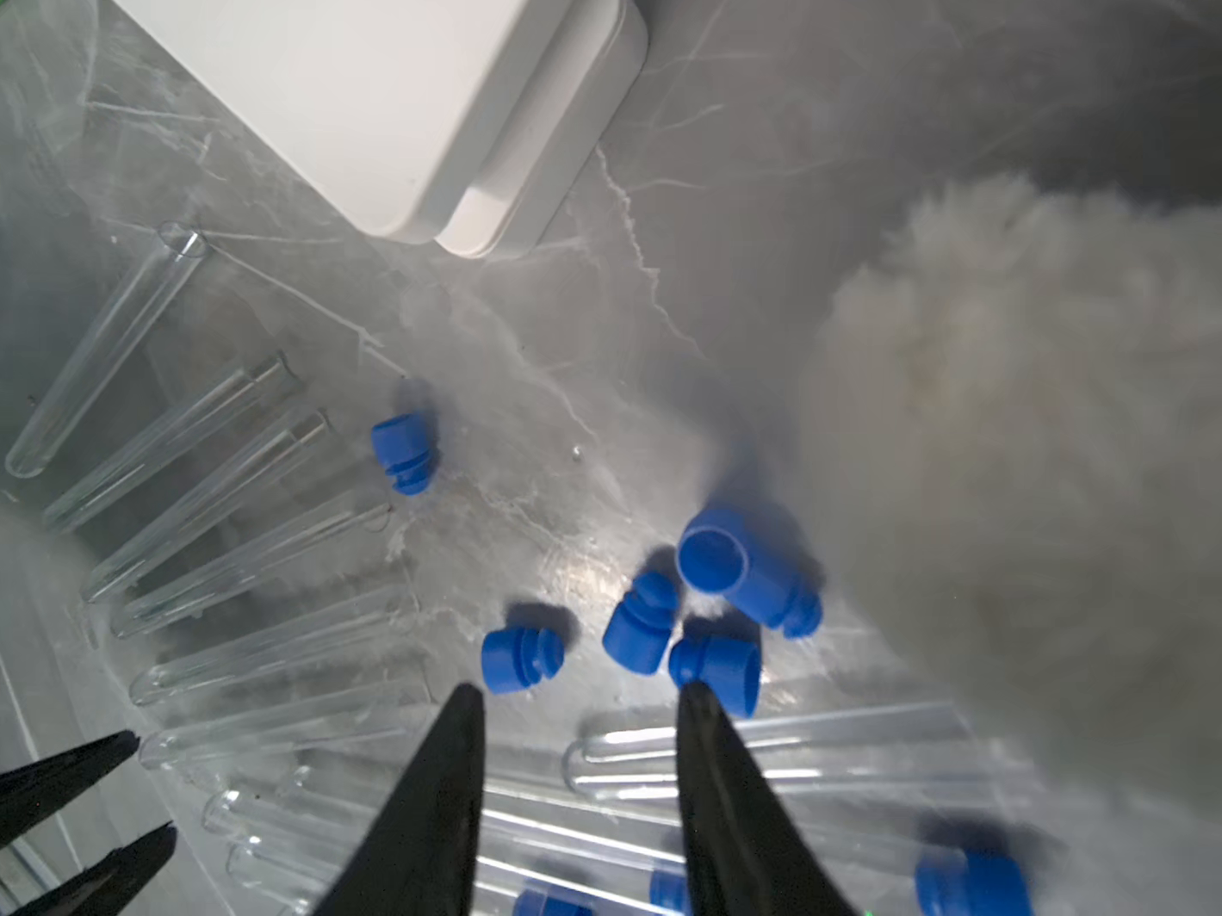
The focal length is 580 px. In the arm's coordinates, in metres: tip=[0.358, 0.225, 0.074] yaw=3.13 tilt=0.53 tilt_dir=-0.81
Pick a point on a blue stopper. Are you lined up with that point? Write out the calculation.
Blue stopper: at (642, 620)
Going straight down, the gripper lands at: (652, 580)
Offset right in the picture ~ -0.001 m
Offset up in the picture ~ -0.008 m
Picture right, in the arm's axes = (cos(yaw), sin(yaw)) = (cos(3.13), sin(3.13)) = (-1.000, 0.012)
Picture up, in the arm's axes = (-sin(yaw), cos(yaw)) = (-0.012, -1.000)
Move = offset right * picture right + offset up * picture up = -0.001 * (-1.000, 0.012) + (-0.008) * (-0.012, -1.000) = (0.001, 0.008) m
Target = tip + move = (0.358, 0.225) + (0.001, 0.008) = (0.359, 0.233) m
Distance to move = sqrt(0.001**2 + 0.008**2) = 0.008 m
Lined up (within 0.02 m)? 0.008 < 0.02, so yes
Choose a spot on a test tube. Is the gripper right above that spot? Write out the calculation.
Test tube: at (177, 250)
Going straight down, the gripper lands at: (652, 580)
Offset right in the picture ~ -0.176 m
Offset up in the picture ~ 0.084 m
Picture right, in the arm's axes = (cos(yaw), sin(yaw)) = (cos(3.13), sin(3.13)) = (-1.000, 0.012)
Picture up, in the arm's axes = (-sin(yaw), cos(yaw)) = (-0.012, -1.000)
Move = offset right * picture right + offset up * picture up = -0.176 * (-1.000, 0.012) + 0.084 * (-0.012, -1.000) = (0.175, -0.086) m
Target = tip + move = (0.358, 0.225) + (0.175, -0.086) = (0.533, 0.139) m
Distance to move = sqrt(0.175**2 + (-0.086)**2) = 0.195 m
Lined up (within 0.02 m)? 0.195 >= 0.02, so no
